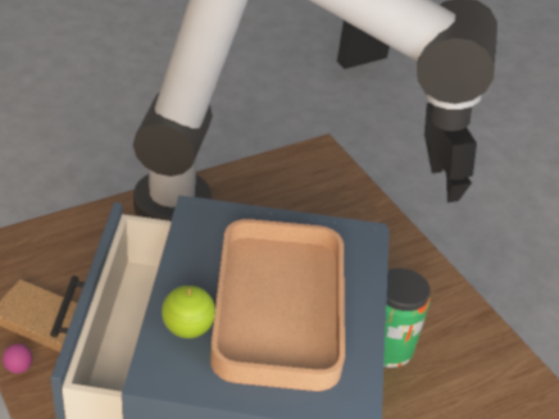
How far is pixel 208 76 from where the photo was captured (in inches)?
54.52

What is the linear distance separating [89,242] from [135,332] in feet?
1.149

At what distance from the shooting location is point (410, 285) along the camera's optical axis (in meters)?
1.327

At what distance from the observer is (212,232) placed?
1209 mm

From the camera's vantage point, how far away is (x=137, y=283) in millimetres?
1286

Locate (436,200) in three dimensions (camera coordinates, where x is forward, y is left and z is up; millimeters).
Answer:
(2884, -480, 26)

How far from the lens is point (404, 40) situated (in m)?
1.285

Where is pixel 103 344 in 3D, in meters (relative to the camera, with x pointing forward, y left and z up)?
(1.199, 0.233, -0.178)

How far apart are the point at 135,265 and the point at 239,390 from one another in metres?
0.354

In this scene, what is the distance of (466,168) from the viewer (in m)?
1.375

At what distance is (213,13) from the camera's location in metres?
1.304

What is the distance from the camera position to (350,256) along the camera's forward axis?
3.934 feet

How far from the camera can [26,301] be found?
138.8 centimetres

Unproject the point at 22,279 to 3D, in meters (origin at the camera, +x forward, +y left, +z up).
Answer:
(1.450, 0.413, -0.113)
